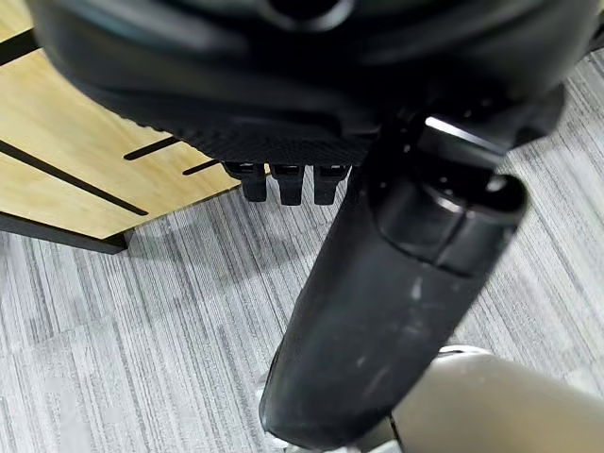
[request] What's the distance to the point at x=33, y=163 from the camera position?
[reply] 13.8 inches
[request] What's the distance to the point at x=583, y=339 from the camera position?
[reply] 23.1 inches
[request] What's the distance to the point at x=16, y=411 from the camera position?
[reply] 24.7 inches
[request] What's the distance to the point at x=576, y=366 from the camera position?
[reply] 22.7 inches
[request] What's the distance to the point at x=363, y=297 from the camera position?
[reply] 2.1 inches
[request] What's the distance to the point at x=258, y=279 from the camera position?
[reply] 25.7 inches
